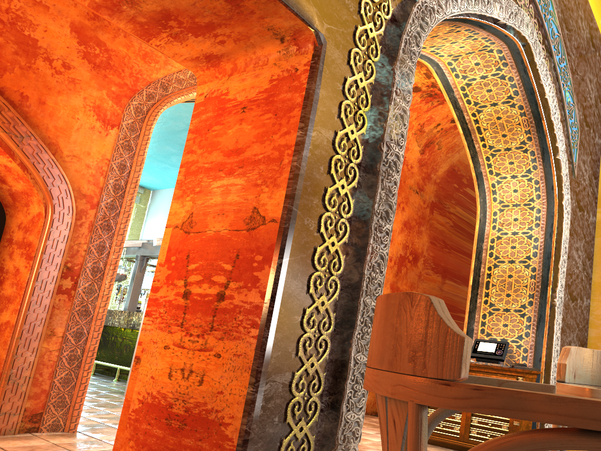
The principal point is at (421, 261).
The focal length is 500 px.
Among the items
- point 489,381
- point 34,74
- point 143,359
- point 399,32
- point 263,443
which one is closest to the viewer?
point 489,381

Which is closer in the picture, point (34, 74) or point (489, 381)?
point (489, 381)

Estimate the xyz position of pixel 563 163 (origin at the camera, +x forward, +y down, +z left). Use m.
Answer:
(6.27, -1.23, -1.77)

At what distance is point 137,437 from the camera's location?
9.28ft

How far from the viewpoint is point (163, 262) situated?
10.2ft

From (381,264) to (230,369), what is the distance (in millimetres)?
1047

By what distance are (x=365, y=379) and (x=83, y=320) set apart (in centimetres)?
465

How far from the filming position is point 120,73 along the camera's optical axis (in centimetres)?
492

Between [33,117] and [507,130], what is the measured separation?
4864 mm

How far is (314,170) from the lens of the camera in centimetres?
275

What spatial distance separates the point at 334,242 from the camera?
2865mm

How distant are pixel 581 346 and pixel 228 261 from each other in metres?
6.11

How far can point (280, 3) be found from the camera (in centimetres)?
256

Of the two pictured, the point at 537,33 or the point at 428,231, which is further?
the point at 428,231

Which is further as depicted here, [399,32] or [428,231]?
[428,231]

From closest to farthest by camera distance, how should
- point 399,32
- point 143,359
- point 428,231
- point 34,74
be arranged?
point 143,359
point 399,32
point 34,74
point 428,231

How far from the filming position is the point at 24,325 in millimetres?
4269

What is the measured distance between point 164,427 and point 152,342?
53cm

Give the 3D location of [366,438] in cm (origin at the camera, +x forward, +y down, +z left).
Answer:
(605, 215, 62)

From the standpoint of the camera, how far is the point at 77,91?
4604 mm

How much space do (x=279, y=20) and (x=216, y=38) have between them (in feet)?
1.62

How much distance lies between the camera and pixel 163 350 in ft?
9.47

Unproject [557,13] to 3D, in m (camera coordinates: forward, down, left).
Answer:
(6.35, -3.15, -1.68)
